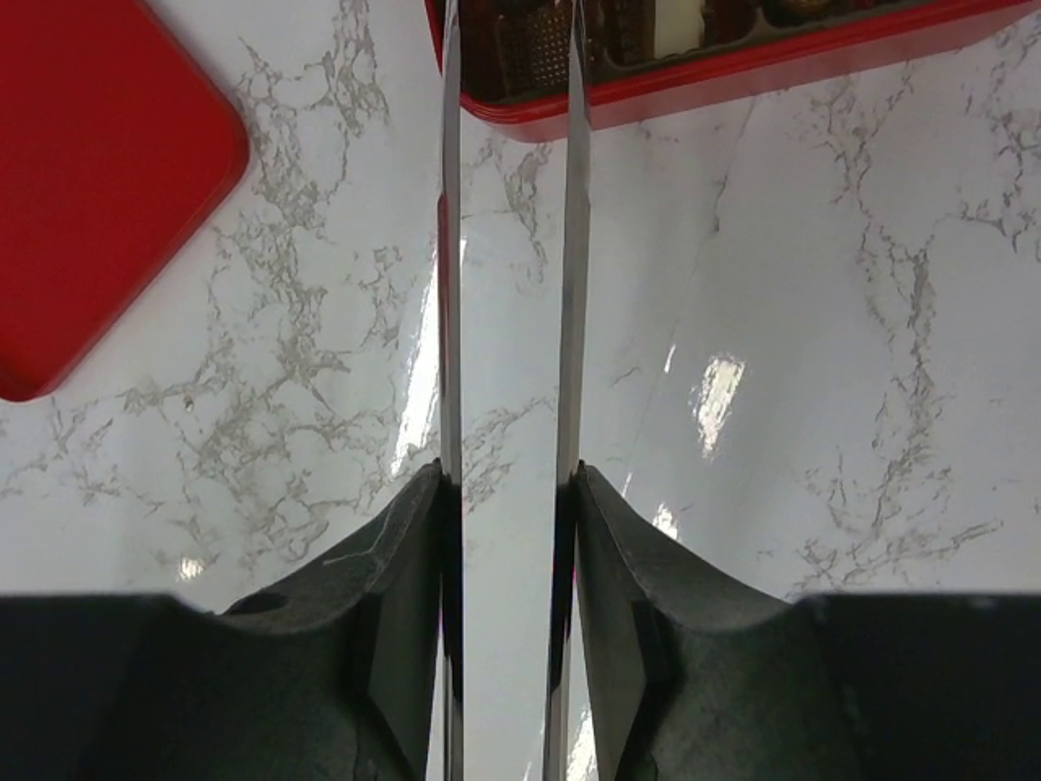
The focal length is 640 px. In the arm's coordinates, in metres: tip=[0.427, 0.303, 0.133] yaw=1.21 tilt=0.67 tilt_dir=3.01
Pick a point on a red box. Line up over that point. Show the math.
Red box: at (940, 25)
Going straight down, the gripper lands at: (562, 385)
Gap right in the picture ≈ 0.105 m
Gap up in the picture ≈ 0.110 m
Picture right, in the arm's axes = (cos(yaw), sin(yaw)) = (cos(1.21), sin(1.21)) = (0.353, 0.936)
Picture up, in the arm's axes = (-sin(yaw), cos(yaw)) = (-0.936, 0.353)
Move = gap right × picture right + gap up × picture up = 0.105 × (0.353, 0.936) + 0.110 × (-0.936, 0.353) = (-0.066, 0.137) m
Target = tip + move = (0.427, 0.303) + (-0.066, 0.137) = (0.361, 0.440) m
Length of the move = √((-0.066)² + 0.137²) = 0.152 m
Lined up before moving (within 0.02 m)? 0.152 ≥ 0.02, so no
